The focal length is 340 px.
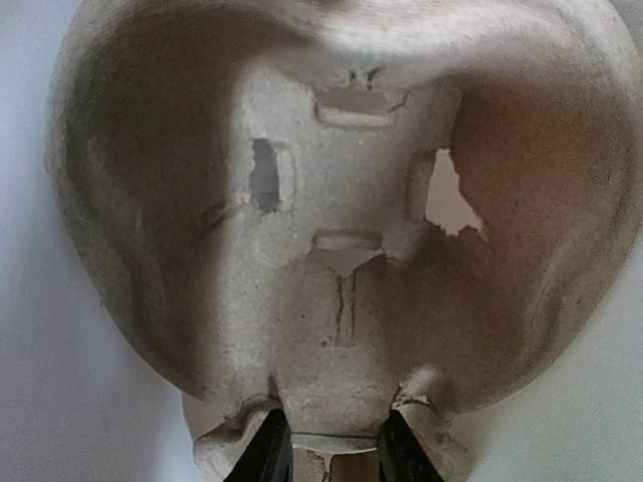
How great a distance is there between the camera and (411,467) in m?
0.062

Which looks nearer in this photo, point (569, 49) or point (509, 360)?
point (569, 49)

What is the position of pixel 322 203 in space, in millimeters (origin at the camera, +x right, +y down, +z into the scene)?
(-2, -10, 72)

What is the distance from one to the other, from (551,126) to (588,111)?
0.47 inches

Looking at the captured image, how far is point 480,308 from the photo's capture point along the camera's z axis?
83 mm

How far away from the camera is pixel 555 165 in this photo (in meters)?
0.068

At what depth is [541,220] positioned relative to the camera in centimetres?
7.4

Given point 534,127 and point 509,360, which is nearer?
point 534,127

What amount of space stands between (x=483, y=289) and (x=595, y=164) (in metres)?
0.045

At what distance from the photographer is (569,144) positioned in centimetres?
6.5

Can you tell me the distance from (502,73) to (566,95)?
1.8 cm

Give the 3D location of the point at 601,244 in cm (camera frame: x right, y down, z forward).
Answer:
(7.6, -0.2, 7.4)

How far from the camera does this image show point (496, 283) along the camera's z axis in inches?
3.19

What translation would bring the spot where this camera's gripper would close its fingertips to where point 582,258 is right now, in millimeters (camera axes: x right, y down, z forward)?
(69, -51, -17)

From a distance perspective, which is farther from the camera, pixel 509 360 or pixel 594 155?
pixel 509 360

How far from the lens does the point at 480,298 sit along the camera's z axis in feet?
0.270

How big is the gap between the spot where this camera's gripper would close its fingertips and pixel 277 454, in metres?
0.024

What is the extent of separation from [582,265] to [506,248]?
2.6cm

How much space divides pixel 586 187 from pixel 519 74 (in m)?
0.034

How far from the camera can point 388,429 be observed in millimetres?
80

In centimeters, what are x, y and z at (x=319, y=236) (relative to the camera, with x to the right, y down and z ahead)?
(-0.2, -0.3, 7.4)

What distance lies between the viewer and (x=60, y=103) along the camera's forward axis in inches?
2.78

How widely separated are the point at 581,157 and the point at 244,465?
4.24 inches
